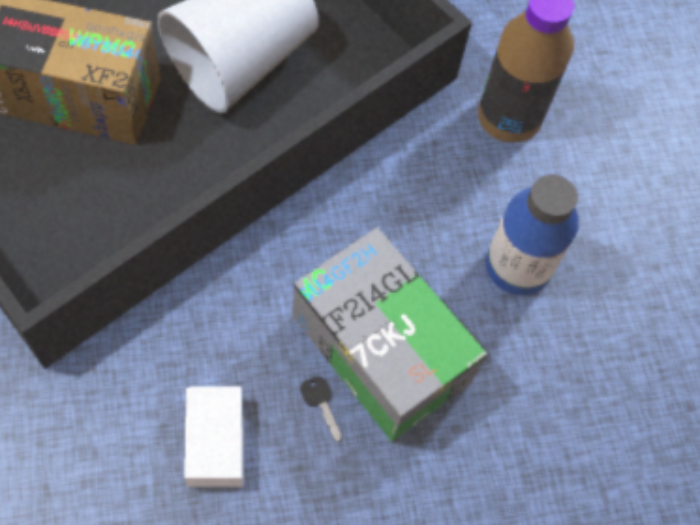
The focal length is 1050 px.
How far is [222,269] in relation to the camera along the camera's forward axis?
0.782 metres

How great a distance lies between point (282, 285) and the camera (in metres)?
0.779

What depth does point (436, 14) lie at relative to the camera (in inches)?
31.92

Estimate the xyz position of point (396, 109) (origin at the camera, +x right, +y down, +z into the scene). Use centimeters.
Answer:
(3.6, -12.0, 82.6)

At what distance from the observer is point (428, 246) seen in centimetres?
80.1

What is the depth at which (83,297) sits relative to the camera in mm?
694

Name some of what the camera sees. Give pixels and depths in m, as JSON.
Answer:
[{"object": "box", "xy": [64, 66], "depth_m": 0.754}, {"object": "bottle", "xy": [528, 68], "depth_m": 0.754}]

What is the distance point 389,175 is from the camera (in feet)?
2.703

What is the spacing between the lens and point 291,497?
716 mm

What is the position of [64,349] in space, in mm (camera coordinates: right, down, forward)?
(-203, 62, 738)

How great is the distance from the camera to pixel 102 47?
2.501 feet
